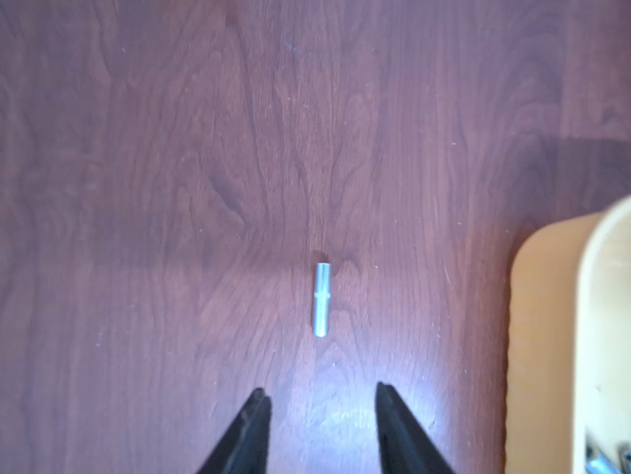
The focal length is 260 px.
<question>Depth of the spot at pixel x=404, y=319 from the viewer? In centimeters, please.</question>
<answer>19.0</answer>
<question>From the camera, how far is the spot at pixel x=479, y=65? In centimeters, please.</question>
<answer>19.7</answer>
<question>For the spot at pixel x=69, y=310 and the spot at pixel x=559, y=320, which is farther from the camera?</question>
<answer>spot at pixel x=69, y=310</answer>
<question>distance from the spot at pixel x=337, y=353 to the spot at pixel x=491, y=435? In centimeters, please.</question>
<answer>12.8</answer>
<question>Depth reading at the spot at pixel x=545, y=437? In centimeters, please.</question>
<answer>14.4</answer>
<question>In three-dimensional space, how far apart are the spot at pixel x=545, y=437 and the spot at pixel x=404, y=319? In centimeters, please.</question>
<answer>9.6</answer>
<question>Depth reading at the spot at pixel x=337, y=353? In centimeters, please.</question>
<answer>18.9</answer>
